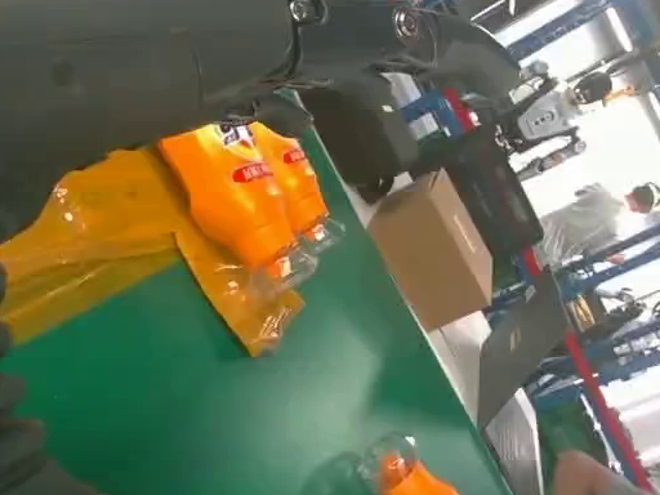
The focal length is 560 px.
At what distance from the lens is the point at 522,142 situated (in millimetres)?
3721

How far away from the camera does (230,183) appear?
0.458 m

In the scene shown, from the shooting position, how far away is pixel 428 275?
0.944m

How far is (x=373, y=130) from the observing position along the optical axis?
0.953 metres

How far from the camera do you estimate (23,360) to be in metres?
0.322

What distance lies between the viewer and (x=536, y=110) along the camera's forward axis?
3.615 metres
